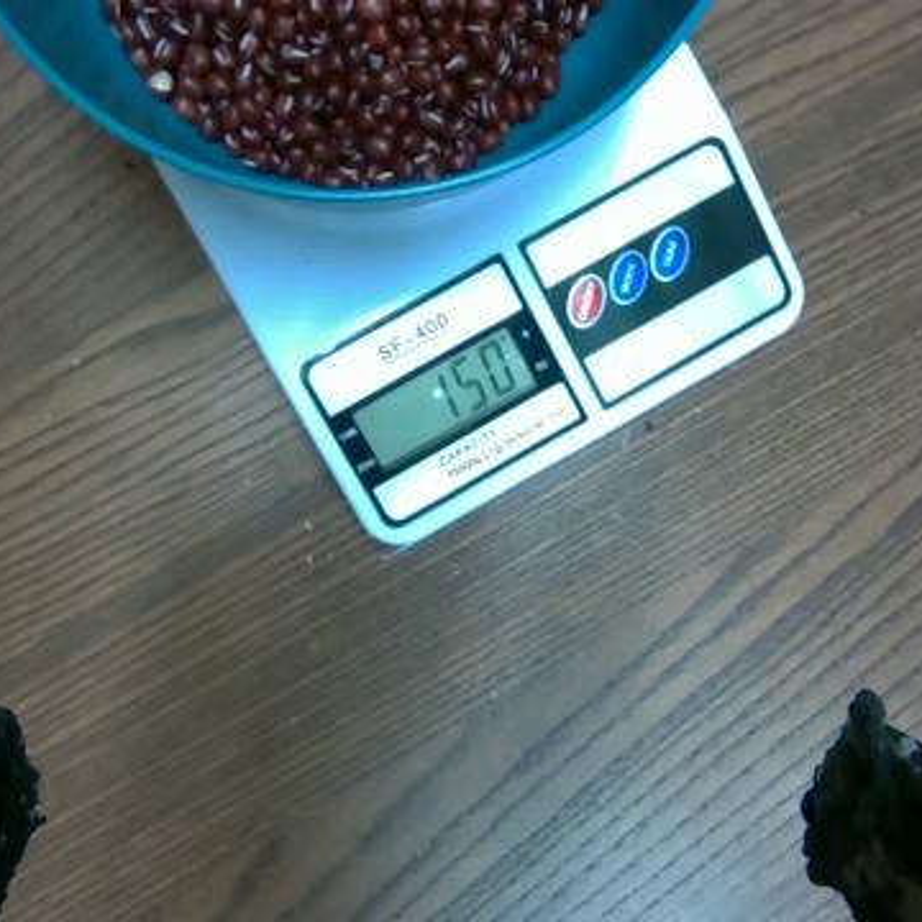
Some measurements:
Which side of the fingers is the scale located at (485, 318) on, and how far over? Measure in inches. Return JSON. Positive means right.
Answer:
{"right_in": 0.5}
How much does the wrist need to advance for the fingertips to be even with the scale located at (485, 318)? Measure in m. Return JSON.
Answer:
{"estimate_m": 0.165}
